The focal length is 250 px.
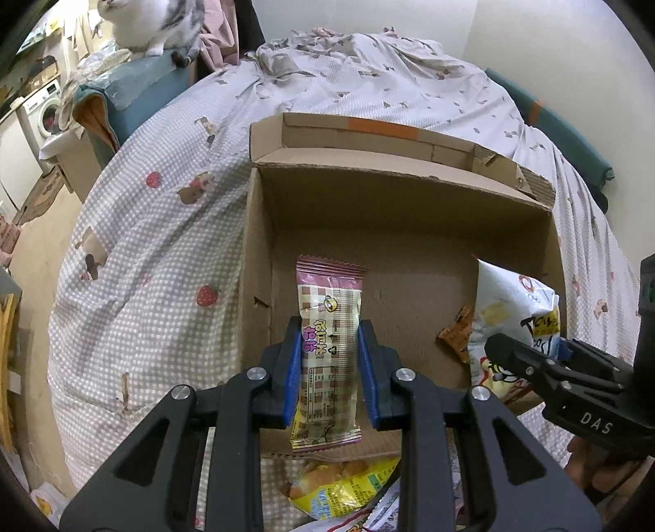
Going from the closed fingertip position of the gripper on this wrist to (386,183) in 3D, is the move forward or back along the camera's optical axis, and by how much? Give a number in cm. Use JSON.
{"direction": "forward", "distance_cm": 3.8}

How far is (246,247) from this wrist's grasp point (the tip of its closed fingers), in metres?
0.063

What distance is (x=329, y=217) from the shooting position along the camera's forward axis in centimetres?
22.6

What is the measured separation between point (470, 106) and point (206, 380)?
979 mm

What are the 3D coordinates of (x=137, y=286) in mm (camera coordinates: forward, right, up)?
(225, -217, -27)

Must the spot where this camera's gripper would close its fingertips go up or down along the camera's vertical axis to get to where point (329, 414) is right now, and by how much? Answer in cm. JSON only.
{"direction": "down", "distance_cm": 3.5}

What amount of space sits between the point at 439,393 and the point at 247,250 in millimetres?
118

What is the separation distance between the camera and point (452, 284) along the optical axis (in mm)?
252

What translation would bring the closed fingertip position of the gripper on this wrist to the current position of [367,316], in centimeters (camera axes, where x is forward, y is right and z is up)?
(10.3, 3.6, -1.6)

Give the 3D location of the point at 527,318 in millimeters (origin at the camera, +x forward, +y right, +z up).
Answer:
(113, 118, -33)

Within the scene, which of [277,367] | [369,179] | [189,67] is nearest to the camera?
[277,367]

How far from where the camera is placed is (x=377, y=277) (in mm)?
246

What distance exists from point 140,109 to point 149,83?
0.064 metres

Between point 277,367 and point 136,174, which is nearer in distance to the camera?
point 277,367

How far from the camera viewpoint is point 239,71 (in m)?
0.574

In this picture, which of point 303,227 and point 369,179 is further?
point 303,227

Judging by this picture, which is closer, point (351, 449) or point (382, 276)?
point (351, 449)

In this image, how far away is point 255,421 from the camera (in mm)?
62

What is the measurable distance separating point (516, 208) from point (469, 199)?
5.8cm

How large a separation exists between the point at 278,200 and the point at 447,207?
142 millimetres

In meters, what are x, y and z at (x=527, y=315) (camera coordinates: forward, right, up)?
(0.113, 0.118, -0.031)

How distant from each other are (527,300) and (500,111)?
916mm

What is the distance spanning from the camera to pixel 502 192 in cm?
17.0

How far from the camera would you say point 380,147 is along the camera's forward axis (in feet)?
1.016

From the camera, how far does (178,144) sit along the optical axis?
11.70 inches

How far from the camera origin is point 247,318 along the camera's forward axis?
5.41 inches

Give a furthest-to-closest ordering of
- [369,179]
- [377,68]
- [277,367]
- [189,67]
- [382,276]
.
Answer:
[377,68], [189,67], [382,276], [369,179], [277,367]
